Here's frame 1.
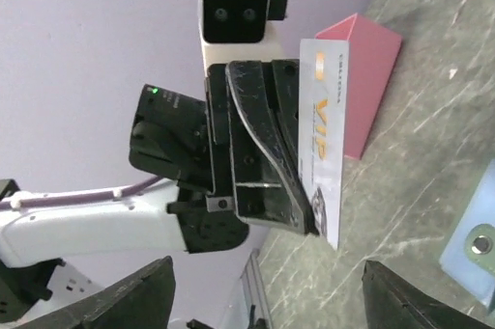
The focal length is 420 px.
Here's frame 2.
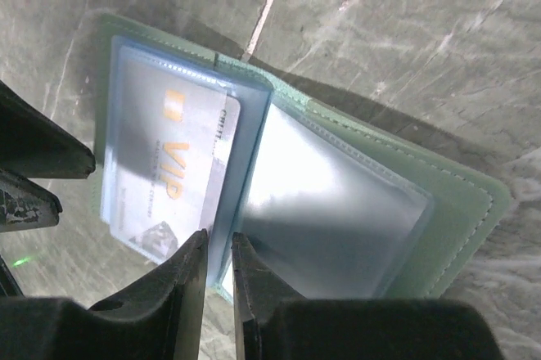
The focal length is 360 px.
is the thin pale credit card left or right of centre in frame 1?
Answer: right
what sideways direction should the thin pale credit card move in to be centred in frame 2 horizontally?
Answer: right
